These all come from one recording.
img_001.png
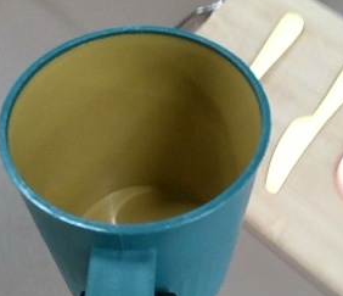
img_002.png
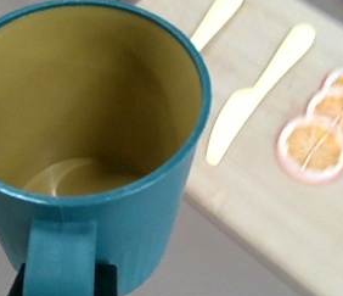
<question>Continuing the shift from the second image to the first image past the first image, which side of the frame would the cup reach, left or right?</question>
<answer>right</answer>
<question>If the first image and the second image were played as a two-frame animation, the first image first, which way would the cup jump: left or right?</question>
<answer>left</answer>
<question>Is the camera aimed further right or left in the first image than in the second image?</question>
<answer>left</answer>
